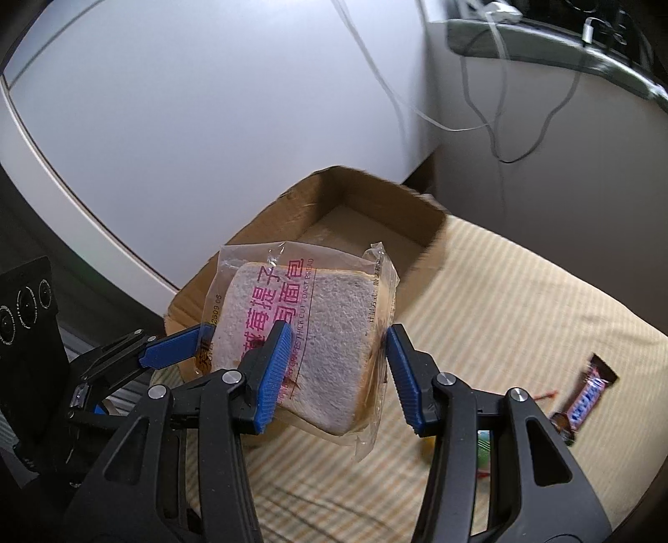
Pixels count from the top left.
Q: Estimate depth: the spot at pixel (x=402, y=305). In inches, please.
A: 7.9
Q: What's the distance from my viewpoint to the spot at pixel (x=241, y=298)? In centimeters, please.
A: 14.2
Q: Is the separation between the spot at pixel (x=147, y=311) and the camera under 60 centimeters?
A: Yes
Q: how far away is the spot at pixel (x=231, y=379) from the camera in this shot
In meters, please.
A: 0.072
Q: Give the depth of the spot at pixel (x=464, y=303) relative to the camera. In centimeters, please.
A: 21.0
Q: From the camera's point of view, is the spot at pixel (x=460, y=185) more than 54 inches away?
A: No
